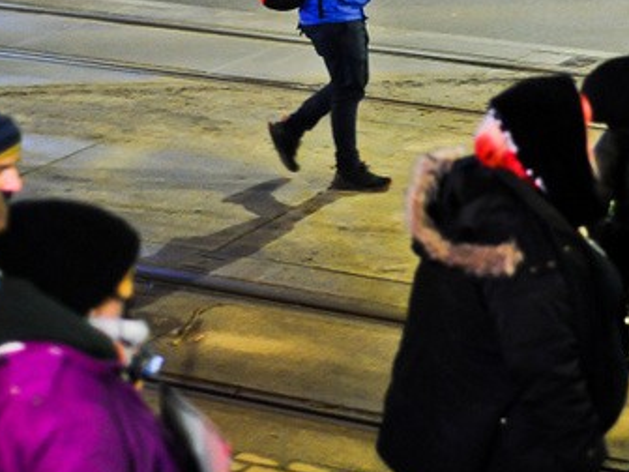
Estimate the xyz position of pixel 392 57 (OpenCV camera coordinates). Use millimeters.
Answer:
(490, -1129, 25394)

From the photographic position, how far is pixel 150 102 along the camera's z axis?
23235 mm

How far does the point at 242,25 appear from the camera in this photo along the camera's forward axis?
2746cm

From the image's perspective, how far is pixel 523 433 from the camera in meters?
9.56

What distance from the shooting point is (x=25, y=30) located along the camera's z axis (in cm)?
2693

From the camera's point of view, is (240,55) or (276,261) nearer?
(276,261)

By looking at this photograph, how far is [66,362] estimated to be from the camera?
761 cm

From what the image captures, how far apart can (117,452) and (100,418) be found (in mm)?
71

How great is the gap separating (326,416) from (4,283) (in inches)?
265

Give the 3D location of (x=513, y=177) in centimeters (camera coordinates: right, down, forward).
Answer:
(48, -14, 963)

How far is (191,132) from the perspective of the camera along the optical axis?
21976mm

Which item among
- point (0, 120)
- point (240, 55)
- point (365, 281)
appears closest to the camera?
point (0, 120)

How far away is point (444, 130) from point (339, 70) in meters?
2.77

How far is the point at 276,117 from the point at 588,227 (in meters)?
11.8

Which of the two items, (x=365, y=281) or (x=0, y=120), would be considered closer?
(x=0, y=120)

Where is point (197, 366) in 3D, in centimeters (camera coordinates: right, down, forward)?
(-45, 50, 1557)

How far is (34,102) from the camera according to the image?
75.9 ft

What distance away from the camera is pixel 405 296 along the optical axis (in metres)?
16.9

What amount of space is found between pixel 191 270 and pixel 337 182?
238cm

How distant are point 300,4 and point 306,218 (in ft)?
3.33

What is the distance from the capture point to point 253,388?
15.1 metres

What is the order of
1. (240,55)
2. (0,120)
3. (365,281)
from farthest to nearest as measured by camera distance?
(240,55), (365,281), (0,120)
